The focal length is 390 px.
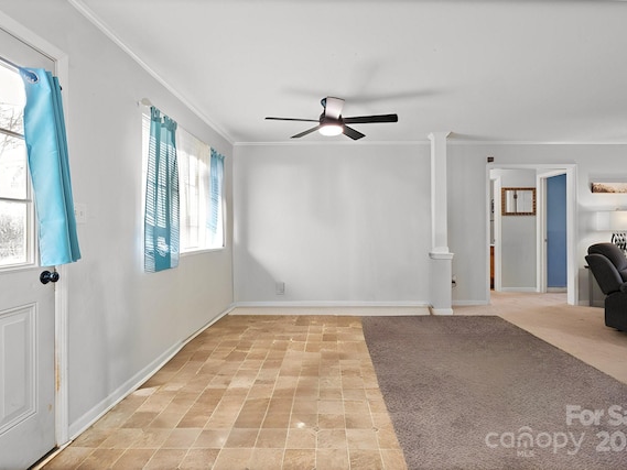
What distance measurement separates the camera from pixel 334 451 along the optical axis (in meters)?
2.01

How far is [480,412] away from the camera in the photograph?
2.40m

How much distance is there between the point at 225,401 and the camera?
2.65m

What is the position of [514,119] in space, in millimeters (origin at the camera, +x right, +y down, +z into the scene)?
(2381, -1373, 4594)

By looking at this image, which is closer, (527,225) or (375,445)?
(375,445)

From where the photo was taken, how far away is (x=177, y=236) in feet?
11.8

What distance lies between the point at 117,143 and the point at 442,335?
11.5 ft

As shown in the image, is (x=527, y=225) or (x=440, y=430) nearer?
(x=440, y=430)

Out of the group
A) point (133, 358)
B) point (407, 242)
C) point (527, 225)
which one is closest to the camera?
point (133, 358)

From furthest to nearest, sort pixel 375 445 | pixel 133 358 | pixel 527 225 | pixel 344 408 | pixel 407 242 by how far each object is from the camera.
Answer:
1. pixel 527 225
2. pixel 407 242
3. pixel 133 358
4. pixel 344 408
5. pixel 375 445

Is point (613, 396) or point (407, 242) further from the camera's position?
point (407, 242)

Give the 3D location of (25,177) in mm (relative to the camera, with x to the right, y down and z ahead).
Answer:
(-1390, -277, 1958)

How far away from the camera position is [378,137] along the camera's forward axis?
5.45 meters

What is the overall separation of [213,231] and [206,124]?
127 centimetres

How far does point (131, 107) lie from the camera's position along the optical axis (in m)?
2.96

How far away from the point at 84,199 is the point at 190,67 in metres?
1.50

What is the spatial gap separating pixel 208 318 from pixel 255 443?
111 inches

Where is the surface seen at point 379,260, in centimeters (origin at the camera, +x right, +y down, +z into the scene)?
(98, 37, 580)

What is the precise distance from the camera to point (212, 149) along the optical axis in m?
4.78

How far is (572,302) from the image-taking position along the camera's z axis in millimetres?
5680

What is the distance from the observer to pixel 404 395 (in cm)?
267

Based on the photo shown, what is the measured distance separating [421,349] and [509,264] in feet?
13.8

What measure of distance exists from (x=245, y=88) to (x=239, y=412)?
277 cm
